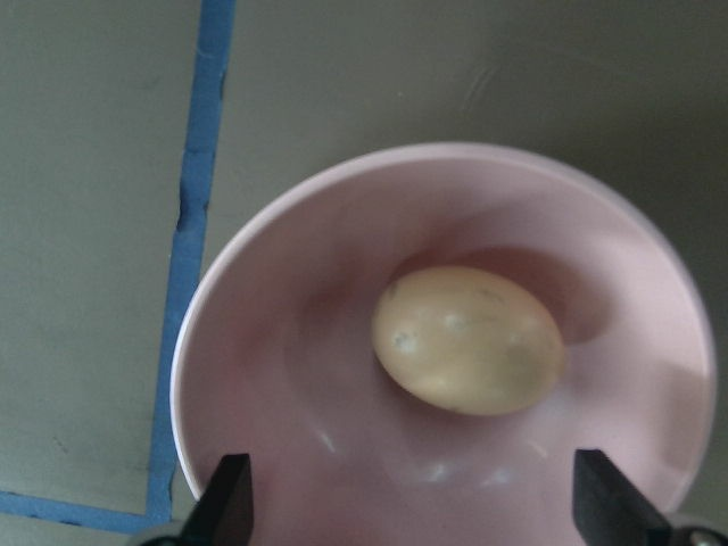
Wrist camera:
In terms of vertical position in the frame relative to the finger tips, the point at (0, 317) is further up.
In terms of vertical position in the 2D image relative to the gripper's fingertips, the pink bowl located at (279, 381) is further up.
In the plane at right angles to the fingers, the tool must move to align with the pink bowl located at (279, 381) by 4.0 centimeters to the left and 2.3 centimeters up.
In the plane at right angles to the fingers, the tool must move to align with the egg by 1.5 centimeters to the right and 4.1 centimeters up.
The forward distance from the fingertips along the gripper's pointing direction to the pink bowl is 1.0 centimeters.
